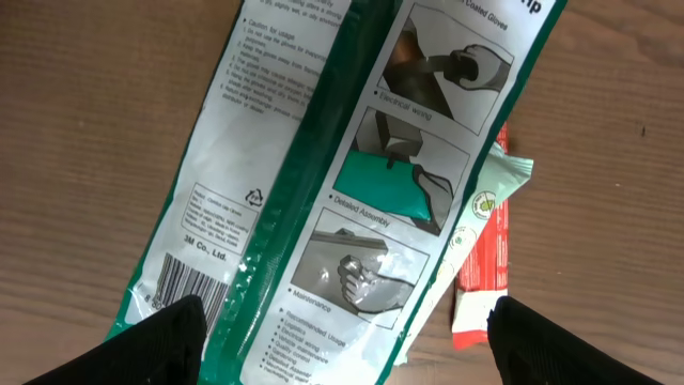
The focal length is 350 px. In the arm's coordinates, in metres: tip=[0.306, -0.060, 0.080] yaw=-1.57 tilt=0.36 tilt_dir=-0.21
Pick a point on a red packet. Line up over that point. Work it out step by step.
Red packet: pixel (481, 289)
Going straight down, the gripper lands at: (331, 256)
Offset right in the image ≈ 0.081 m
Offset up in the image ≈ -0.025 m
Image right, in the arm's axes = (cos(yaw), sin(yaw)) = (cos(-1.57), sin(-1.57)) = (0.001, -1.000)
Image up, in the arm's axes = (-sin(yaw), cos(yaw)) = (1.000, 0.001)
Move = offset right × image right + offset up × image up = 0.081 × (0.001, -1.000) + (-0.025) × (1.000, 0.001) = (-0.025, -0.081) m
Goal = tip + move = (0.306, -0.060) + (-0.025, -0.081) = (0.281, -0.141) m
Distance to move = √((-0.025)² + (-0.081)²) = 0.085 m
Lined up already (within 0.02 m)? 0.085 ≥ 0.02, so no
